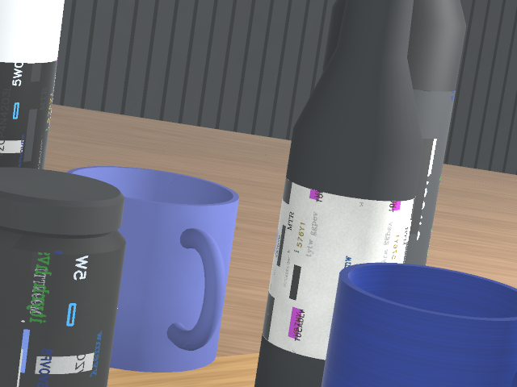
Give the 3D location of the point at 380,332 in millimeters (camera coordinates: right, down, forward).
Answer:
(40, 45, 486)

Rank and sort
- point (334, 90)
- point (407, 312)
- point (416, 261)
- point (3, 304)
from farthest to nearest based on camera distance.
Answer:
1. point (416, 261)
2. point (334, 90)
3. point (3, 304)
4. point (407, 312)

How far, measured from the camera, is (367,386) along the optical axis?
491 mm

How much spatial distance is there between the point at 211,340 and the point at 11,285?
213mm

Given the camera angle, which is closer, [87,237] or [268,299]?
[87,237]

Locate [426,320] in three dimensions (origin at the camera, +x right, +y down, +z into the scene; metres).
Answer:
(0.054, 0.041, 0.479)

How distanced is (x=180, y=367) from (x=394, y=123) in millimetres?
182

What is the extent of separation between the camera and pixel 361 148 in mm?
656

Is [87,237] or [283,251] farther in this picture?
[283,251]

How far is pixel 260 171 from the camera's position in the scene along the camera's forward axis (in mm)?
1384

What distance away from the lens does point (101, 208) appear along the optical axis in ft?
1.917

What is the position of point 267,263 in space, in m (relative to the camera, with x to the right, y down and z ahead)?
(0.006, 0.048, 1.024)

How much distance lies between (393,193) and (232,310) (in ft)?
0.817

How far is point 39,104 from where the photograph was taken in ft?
2.132

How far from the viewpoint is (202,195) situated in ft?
2.658

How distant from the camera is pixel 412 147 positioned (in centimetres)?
66.7

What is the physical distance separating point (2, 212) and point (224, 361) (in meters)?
0.239

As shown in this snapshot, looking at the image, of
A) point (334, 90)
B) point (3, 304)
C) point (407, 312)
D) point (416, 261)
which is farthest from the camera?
point (416, 261)

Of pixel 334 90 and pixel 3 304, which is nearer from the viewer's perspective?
pixel 3 304

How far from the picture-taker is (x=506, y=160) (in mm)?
4116

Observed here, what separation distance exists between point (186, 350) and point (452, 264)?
1.292 ft

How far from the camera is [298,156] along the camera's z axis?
2.205 ft

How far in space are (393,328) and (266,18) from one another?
315.7 cm
